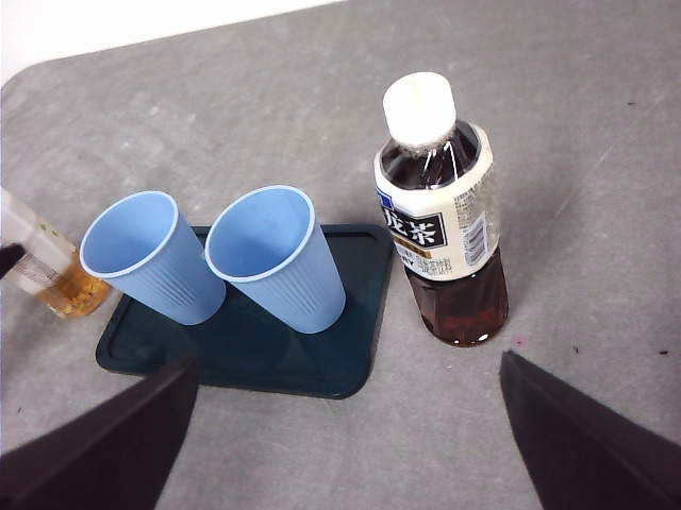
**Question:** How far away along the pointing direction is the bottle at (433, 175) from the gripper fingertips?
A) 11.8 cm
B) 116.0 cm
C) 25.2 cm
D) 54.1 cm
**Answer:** A

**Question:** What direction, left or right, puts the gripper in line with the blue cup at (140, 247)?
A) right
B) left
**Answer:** B

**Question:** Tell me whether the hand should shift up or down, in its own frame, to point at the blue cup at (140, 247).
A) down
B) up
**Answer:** A

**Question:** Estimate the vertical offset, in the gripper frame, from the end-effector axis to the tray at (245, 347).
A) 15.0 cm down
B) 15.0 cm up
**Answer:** A

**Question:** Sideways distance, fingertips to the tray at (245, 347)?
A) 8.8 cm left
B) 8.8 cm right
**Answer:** A

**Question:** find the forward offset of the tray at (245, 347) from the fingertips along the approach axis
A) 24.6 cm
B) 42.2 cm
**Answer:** A

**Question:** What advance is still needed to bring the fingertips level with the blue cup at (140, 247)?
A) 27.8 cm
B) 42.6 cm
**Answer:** A

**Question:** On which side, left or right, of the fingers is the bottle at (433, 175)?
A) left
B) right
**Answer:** B

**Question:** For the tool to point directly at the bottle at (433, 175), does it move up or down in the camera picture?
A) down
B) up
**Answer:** B

